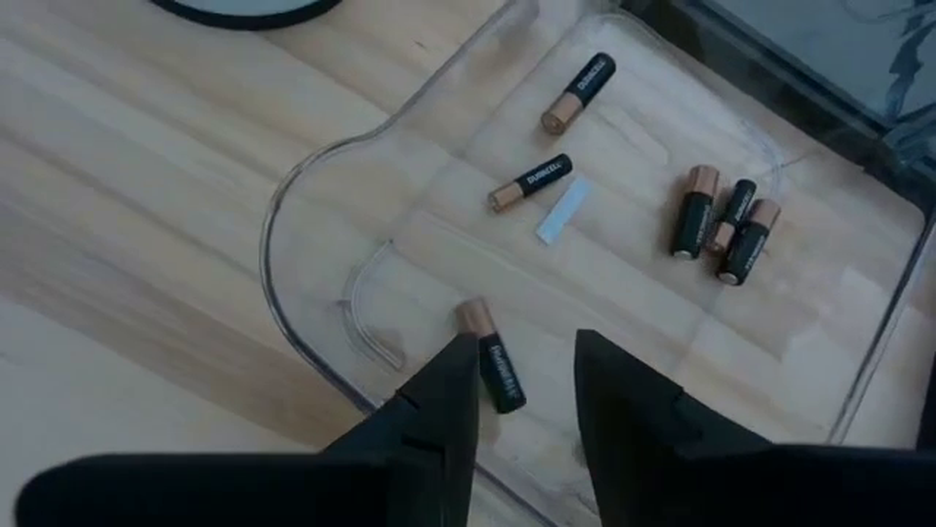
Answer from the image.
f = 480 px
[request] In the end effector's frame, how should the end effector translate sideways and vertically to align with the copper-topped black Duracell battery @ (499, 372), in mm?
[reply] It's 2 mm right and 60 mm down.
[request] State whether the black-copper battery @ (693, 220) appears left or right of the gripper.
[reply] For the black-copper battery @ (693, 220), it's right.
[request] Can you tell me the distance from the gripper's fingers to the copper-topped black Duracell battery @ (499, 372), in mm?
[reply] Estimated at 101 mm.
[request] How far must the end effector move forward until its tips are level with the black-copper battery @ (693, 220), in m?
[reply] Something like 0.137 m.
